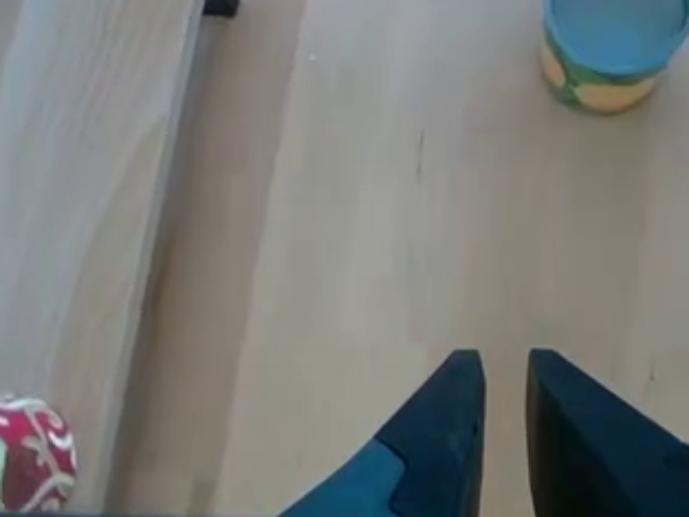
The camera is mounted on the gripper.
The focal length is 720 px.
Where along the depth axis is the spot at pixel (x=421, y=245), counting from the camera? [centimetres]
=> 35.8
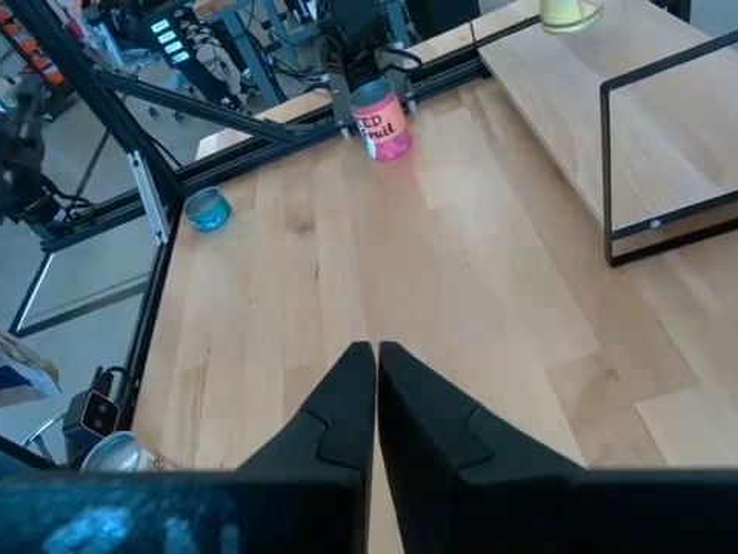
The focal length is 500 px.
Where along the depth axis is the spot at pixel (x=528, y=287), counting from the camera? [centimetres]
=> 47.2
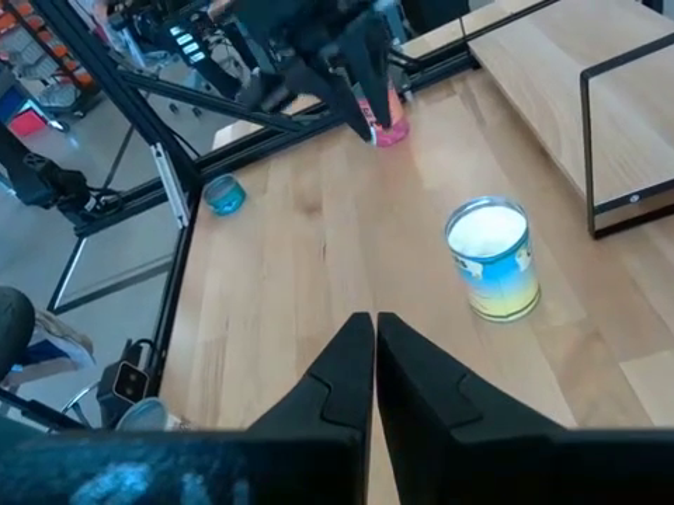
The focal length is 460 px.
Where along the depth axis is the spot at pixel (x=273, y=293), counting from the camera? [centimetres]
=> 57.6
